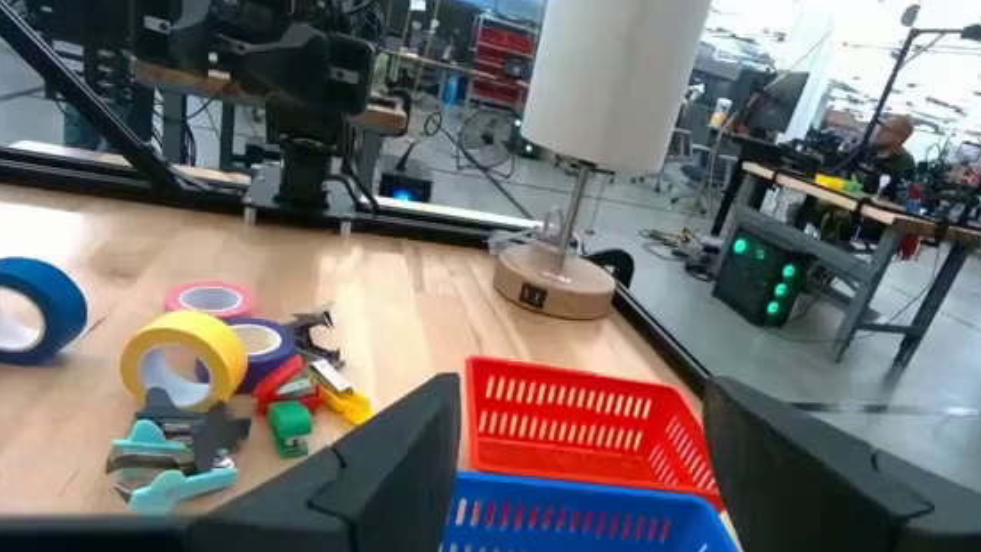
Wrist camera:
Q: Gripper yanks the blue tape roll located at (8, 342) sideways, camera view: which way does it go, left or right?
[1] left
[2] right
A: [2]
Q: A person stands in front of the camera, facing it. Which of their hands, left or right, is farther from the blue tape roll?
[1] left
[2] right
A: [1]
